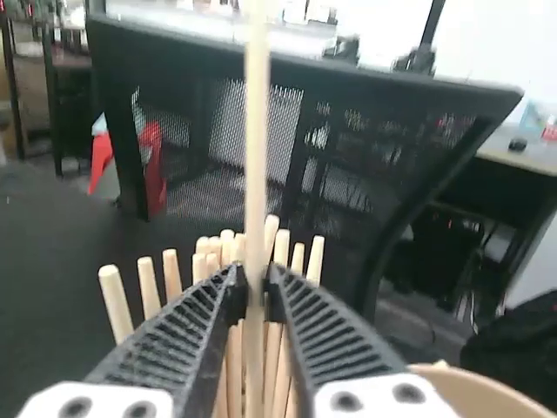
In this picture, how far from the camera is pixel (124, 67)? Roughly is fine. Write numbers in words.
four hundred thirteen millimetres
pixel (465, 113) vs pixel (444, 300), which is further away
pixel (444, 300)
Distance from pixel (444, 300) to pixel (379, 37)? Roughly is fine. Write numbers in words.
one thousand two hundred twenty-six millimetres
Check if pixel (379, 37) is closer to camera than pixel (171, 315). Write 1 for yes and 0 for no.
0
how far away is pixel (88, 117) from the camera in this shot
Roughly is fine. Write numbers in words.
two thousand seventy-one millimetres
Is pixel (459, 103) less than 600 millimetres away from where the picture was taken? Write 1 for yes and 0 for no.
1
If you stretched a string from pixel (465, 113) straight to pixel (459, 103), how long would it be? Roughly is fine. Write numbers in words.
nineteen millimetres
